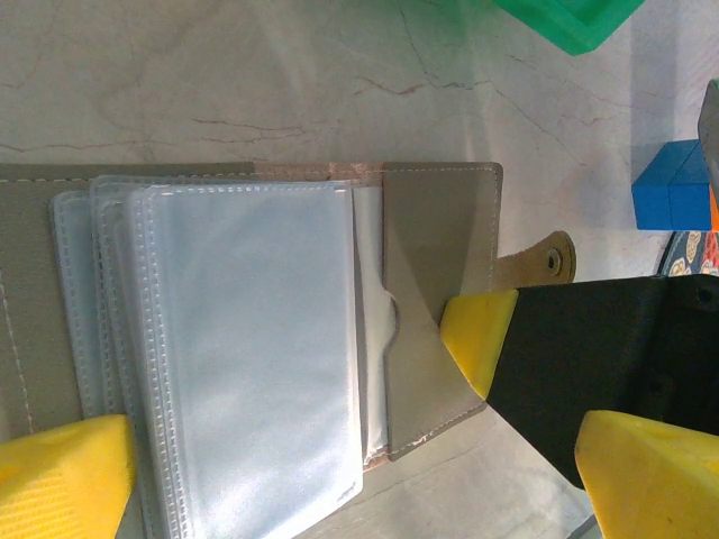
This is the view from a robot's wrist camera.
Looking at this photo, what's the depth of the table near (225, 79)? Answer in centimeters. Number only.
11.0
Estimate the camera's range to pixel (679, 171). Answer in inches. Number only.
10.4
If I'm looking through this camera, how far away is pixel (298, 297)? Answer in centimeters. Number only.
11.3
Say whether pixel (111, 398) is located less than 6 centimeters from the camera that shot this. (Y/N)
N
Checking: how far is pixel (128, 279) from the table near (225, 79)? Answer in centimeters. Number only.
5.6
